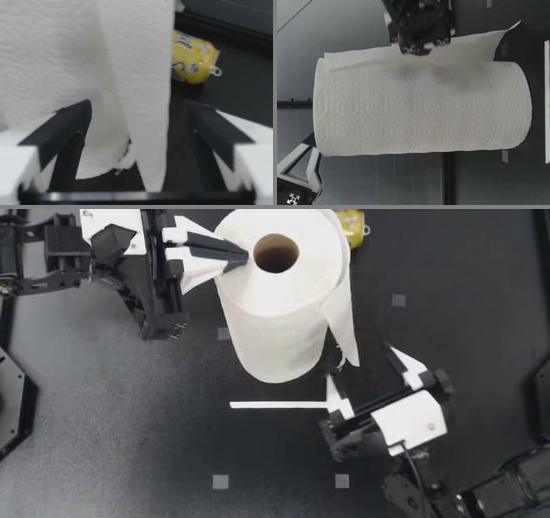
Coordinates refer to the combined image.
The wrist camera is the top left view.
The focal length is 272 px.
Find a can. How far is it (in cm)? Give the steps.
Position in the image: (192, 55)
Edges: (196, 83), (197, 38)
Apparent span = √((197 − 196)² + (83 − 38)²) = 45 px
Real span ≈ 6.4 cm
Depth = focal length × real span ÷ apparent span = 272 × 6.4 ÷ 45 = 38.7 cm
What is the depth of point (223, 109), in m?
0.378
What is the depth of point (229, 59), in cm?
46.8
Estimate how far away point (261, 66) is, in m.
0.463
